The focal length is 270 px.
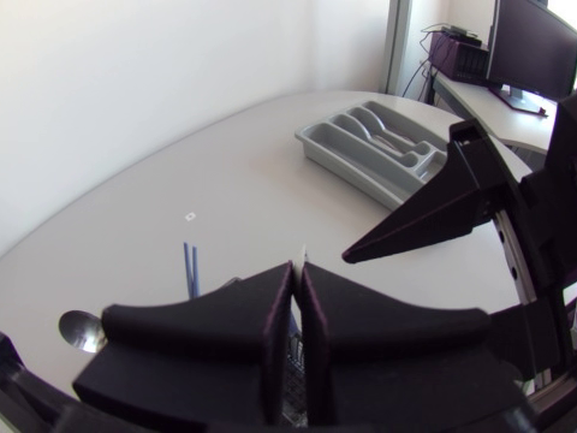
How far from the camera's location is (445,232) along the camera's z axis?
122mm

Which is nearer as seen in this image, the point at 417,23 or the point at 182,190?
the point at 182,190

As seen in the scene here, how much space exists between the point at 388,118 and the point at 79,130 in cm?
76.1

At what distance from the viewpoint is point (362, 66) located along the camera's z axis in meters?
1.034

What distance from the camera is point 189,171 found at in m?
0.571

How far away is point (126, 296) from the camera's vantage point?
14.62 inches

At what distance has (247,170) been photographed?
22.25 inches

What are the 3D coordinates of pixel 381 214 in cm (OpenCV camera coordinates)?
(16.8, -0.2, 47.2)

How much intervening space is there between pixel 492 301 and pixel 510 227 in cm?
35.2

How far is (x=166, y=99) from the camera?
1.897ft

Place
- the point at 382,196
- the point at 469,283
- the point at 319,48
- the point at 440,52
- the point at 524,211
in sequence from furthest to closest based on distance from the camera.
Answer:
the point at 440,52
the point at 319,48
the point at 382,196
the point at 469,283
the point at 524,211

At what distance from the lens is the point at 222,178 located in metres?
0.550

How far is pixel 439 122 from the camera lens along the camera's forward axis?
704 mm

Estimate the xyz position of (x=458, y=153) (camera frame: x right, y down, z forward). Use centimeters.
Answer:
(8.3, -2.9, 11.1)

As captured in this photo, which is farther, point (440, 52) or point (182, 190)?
point (440, 52)

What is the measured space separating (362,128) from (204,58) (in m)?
0.430

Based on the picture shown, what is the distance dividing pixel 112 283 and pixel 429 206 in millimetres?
471

